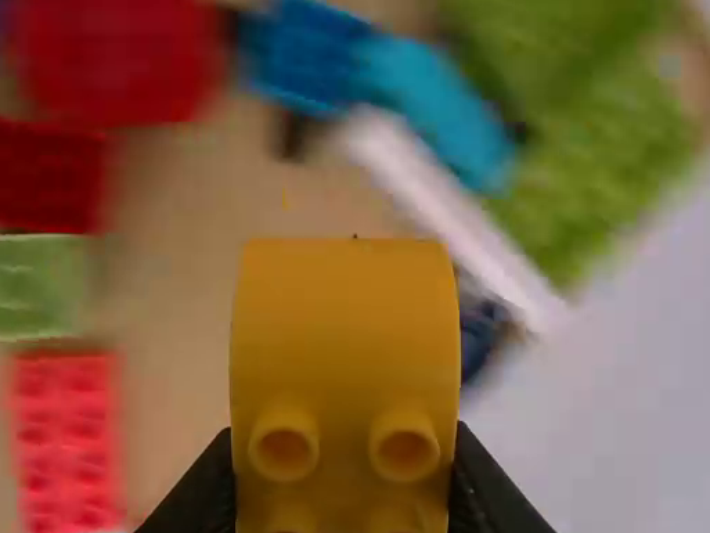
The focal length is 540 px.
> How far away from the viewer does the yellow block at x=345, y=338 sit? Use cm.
Close to 7.6 centimetres.
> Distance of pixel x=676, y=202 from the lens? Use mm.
Roughly 253 millimetres from the viewpoint.
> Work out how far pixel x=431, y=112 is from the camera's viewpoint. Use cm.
I'd estimate 18.1 centimetres.
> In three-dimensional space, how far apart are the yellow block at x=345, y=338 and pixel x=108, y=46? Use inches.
It comes to 5.2 inches.
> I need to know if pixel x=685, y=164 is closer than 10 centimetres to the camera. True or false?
false
